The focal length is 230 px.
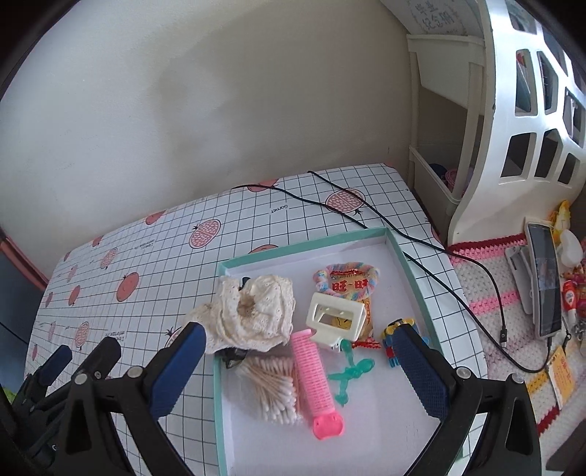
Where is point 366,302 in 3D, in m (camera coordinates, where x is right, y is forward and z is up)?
(0.072, 0.225, -0.046)

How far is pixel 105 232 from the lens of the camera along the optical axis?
60.5cm

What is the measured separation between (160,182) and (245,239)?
1.195 feet

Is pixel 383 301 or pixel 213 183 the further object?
pixel 213 183

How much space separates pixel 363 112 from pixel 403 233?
294 millimetres

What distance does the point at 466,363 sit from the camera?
0.583 feet

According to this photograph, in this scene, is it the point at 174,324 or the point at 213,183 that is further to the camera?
the point at 213,183

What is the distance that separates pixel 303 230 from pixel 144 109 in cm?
46.4

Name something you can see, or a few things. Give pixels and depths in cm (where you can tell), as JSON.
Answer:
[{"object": "black cable", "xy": [377, 213]}, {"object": "teal-rimmed box", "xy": [400, 269], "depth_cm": 25.9}, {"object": "yellow snack packet", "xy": [348, 289], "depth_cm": 24.0}]

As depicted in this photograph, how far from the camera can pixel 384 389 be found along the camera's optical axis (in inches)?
7.41

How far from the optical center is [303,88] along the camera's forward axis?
35.9 cm

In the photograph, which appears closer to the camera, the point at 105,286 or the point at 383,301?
the point at 383,301

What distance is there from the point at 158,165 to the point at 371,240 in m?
0.53

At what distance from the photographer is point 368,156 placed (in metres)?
0.48

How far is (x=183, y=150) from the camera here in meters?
0.45

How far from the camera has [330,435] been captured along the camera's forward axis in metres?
0.15

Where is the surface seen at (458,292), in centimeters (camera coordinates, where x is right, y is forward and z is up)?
(20.4, 23.0, -4.2)

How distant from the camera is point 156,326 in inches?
11.35
